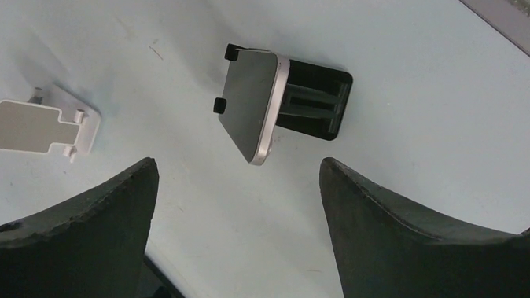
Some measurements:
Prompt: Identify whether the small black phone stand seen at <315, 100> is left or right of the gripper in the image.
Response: Right, I think.

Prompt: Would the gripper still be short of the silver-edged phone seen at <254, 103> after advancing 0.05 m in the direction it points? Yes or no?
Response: Yes

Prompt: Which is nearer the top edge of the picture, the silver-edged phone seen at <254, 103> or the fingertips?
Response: The silver-edged phone seen at <254, 103> is nearer the top of the picture than the fingertips.

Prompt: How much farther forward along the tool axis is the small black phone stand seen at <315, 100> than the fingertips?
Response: 0.126 m forward.

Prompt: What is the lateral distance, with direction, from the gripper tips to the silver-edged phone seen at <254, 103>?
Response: It's 0.011 m right.

